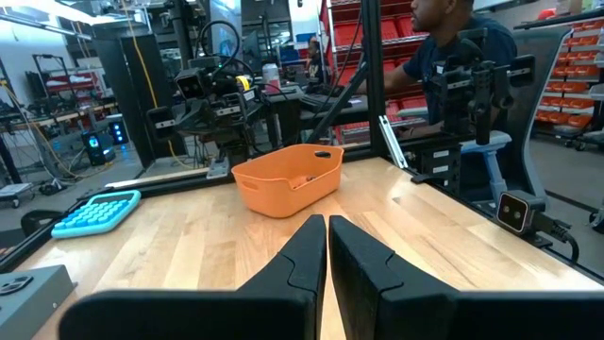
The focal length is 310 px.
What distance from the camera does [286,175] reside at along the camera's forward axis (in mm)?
667

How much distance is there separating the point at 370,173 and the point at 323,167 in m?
0.113

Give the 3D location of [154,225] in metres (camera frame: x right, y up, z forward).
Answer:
(-0.280, -0.097, 0.568)

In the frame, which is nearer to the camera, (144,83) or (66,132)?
(144,83)

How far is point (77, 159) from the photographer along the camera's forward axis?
453.9cm

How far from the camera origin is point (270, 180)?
50.0cm

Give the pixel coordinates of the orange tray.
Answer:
(287,178)

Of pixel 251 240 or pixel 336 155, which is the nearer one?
pixel 251 240

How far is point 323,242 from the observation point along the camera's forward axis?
0.264 feet

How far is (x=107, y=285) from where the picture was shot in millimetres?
406

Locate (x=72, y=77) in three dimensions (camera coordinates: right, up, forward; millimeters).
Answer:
(-3134, 1285, 4081)

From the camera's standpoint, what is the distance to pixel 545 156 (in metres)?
2.758

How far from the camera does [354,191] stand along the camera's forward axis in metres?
0.604

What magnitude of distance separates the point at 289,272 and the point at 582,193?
9.003 ft

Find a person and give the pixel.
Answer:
[453,47]

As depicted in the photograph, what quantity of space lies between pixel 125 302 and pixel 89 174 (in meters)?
5.210

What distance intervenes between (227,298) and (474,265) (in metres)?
0.393

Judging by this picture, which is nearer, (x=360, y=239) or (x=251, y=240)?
(x=360, y=239)

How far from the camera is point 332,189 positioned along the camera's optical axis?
60.4cm
